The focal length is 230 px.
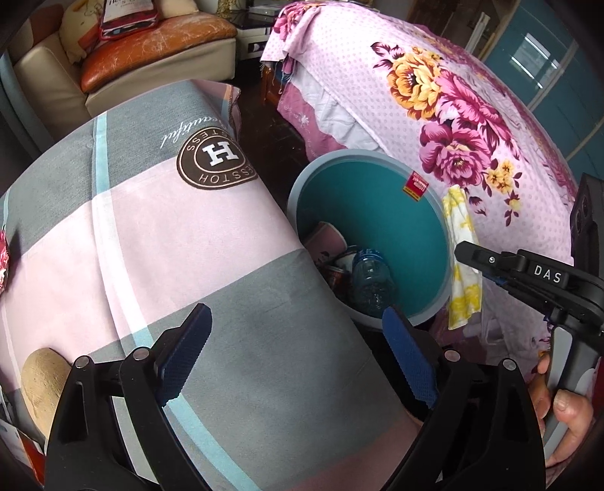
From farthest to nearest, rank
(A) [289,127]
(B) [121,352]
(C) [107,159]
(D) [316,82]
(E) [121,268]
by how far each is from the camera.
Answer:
1. (A) [289,127]
2. (D) [316,82]
3. (C) [107,159]
4. (E) [121,268]
5. (B) [121,352]

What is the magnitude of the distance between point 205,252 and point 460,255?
0.204m

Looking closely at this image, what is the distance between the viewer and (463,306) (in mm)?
149

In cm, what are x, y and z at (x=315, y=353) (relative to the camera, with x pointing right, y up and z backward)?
(1.3, -7.1, -14.1)

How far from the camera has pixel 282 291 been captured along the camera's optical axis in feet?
0.505

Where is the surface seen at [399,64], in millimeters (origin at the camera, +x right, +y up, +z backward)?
(173, 302, -268)

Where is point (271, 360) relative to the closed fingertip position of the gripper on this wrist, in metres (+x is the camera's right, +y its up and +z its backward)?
(-0.015, -0.039, -0.005)

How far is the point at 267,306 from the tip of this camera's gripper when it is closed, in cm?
2.6

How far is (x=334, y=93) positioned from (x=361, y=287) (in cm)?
38.4

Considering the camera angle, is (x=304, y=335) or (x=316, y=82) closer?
(x=304, y=335)

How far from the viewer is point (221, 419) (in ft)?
0.375

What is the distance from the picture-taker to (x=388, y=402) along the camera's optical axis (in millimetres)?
135

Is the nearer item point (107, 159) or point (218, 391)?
point (218, 391)

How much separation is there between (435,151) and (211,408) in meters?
0.428

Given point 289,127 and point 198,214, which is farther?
point 289,127

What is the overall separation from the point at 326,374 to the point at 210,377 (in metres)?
0.076

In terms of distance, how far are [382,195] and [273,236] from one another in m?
0.249

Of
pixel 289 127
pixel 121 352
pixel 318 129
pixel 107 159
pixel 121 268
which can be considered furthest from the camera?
pixel 289 127

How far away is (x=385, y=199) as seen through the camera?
0.352 m

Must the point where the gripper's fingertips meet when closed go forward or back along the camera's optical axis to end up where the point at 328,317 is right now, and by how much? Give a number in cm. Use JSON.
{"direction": "forward", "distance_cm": 2.2}

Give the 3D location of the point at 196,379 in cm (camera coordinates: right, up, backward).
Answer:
(-6.4, -8.7, -12.3)

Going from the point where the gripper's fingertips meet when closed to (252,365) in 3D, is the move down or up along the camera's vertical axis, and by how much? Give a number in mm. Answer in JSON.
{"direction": "down", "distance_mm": 42}

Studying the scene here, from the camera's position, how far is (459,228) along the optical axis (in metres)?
0.171

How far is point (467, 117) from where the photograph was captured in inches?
9.27

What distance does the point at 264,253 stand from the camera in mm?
162

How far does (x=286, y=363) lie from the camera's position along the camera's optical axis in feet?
0.448

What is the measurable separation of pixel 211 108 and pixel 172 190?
12.4cm
